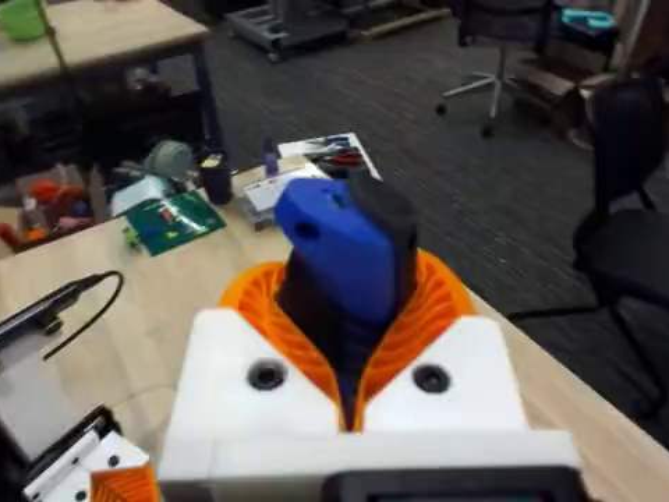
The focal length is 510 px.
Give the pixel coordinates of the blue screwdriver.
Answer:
(335, 258)

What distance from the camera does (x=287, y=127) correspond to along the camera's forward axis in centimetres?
321.0

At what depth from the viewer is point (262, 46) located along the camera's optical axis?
13.870ft

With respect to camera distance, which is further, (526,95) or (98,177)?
(526,95)

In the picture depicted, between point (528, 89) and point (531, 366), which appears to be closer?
point (531, 366)

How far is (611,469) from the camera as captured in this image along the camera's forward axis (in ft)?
2.15

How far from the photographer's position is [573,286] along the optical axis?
6.803ft

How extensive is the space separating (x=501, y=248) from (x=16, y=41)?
243.8cm

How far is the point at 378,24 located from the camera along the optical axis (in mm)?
4409

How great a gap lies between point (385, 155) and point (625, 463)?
7.822ft

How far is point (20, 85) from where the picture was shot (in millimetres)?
2061

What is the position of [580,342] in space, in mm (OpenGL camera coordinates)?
(887, -329, -1845)

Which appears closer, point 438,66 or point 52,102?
point 52,102

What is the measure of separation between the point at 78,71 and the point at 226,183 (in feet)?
4.90

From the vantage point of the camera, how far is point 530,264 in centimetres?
218.1

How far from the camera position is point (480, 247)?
226.8 cm

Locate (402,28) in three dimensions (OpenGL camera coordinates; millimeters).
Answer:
(611, 2016, -4584)

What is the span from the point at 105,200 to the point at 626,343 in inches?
69.86
